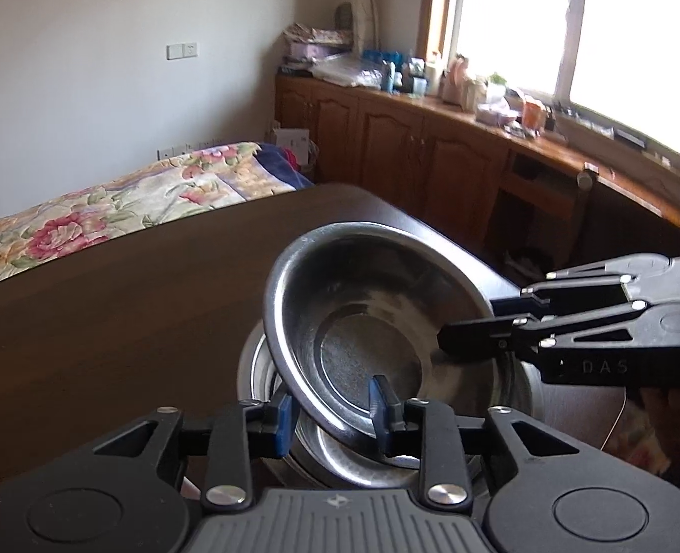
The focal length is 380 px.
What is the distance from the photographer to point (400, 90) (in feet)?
5.229

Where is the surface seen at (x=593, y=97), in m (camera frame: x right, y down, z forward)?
(1.060, -0.774, 1.186)

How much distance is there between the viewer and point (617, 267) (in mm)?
180

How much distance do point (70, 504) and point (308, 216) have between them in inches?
16.58

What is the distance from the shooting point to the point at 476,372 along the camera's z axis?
0.191m

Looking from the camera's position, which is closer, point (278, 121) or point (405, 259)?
point (405, 259)

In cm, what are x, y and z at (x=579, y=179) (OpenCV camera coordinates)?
(42.2, -17.9, 55.3)

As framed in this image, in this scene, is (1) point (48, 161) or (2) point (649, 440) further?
(1) point (48, 161)

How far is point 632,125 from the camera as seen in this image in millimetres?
1090

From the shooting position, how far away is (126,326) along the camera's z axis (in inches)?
10.79

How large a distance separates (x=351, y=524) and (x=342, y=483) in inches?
3.87

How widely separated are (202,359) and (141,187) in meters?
1.070

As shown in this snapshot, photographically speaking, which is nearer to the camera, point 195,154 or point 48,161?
point 195,154

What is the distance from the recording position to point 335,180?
6.258ft

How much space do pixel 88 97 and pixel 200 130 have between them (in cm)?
69.6

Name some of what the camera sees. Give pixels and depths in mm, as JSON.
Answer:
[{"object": "tilted steel bowl", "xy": [376, 317], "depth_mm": 208}]

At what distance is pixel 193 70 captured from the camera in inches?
67.07

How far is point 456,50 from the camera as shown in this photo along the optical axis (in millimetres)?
1614
